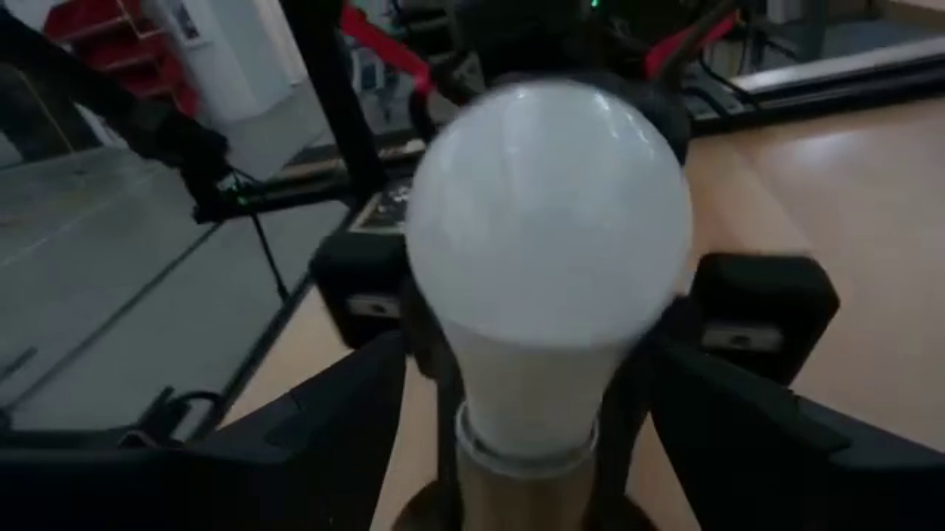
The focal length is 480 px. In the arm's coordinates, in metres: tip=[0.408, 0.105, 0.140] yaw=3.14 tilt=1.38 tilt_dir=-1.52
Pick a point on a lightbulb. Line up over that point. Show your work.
Lightbulb: pixel (550, 213)
Spot straight below the gripper: (522, 348)
Offset right in the picture ≈ 0.011 m
Offset up in the picture ≈ -0.012 m (measured parallel to the ground, though from here the point appears above the landing spot)
Picture right, in the arm's axes = (cos(yaw), sin(yaw)) = (cos(3.14), sin(3.14)) = (-1.000, 0.002)
Picture up, in the arm's axes = (-sin(yaw), cos(yaw)) = (-0.002, -1.000)
Move = offset right × picture right + offset up × picture up = 0.011 × (-1.000, 0.002) + (-0.012) × (-0.002, -1.000) = (-0.011, 0.012) m
Goal = tip + move = (0.408, 0.105) + (-0.011, 0.012) = (0.397, 0.117) m
Length of the move = √((-0.011)² + 0.012²) = 0.016 m
Lined up before moving (within 0.02 m)? 0.016 < 0.02, so yes
